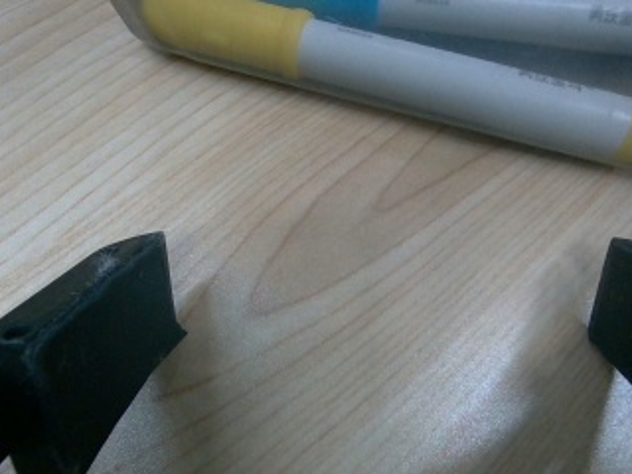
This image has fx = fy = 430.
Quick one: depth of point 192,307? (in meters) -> 0.103 meters
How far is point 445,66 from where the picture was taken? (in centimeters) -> 10.5 centimeters
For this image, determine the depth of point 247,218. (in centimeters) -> 11.2 centimeters
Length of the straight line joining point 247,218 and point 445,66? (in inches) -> 2.5 inches
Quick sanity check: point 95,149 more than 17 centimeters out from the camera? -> no
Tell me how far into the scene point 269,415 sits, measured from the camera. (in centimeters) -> 9.2 centimeters
